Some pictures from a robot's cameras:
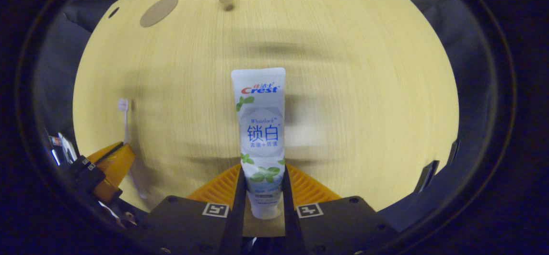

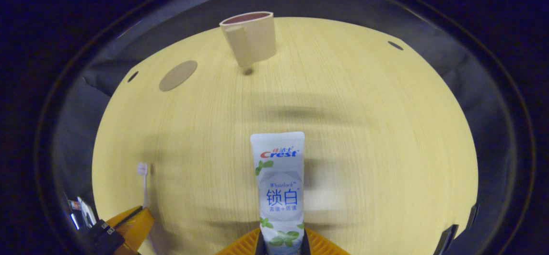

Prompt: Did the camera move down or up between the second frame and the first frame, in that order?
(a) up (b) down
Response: (b) down

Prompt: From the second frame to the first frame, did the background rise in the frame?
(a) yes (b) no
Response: (a) yes

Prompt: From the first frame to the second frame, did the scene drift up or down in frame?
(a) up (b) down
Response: (b) down

